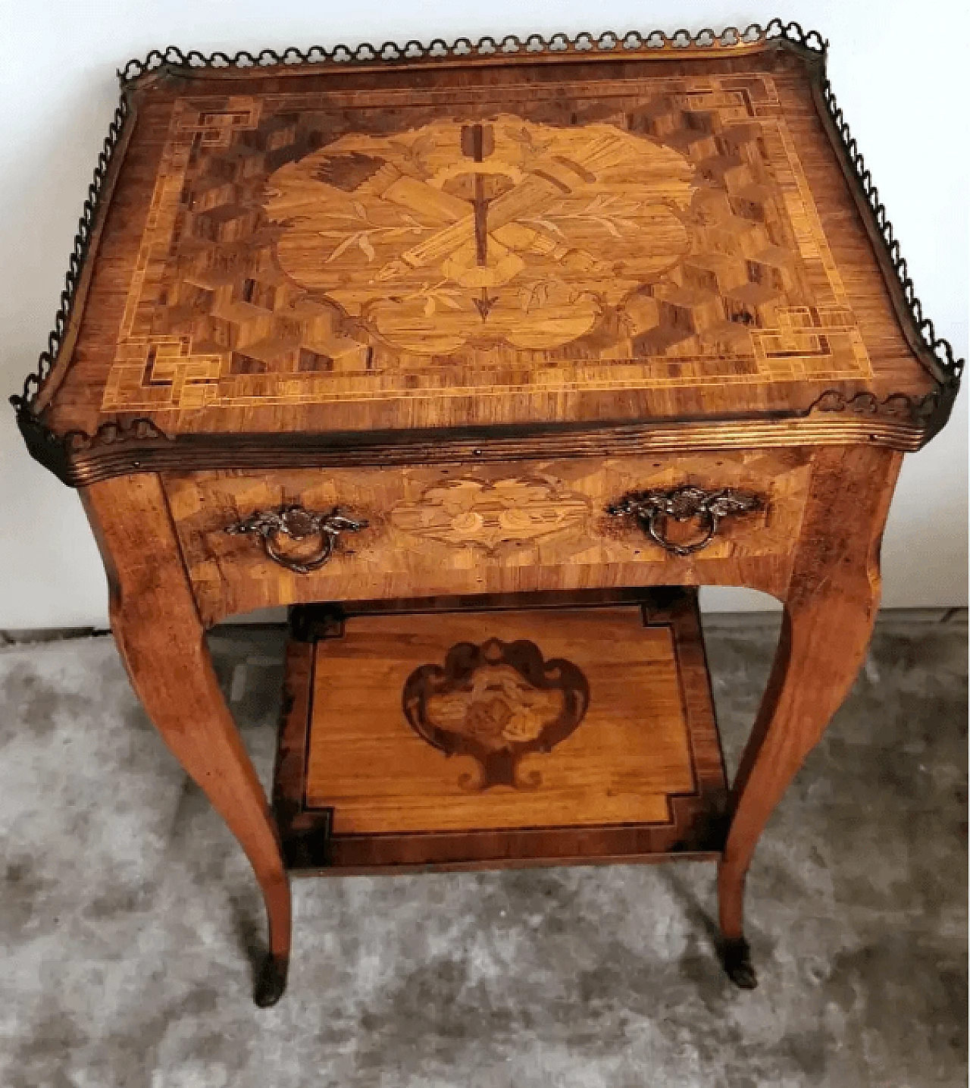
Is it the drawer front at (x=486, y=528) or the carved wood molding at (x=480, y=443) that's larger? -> The carved wood molding.
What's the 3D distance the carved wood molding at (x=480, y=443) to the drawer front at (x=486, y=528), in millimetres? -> Approximately 70mm.
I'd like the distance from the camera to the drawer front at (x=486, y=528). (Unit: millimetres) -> Maybe 917mm.
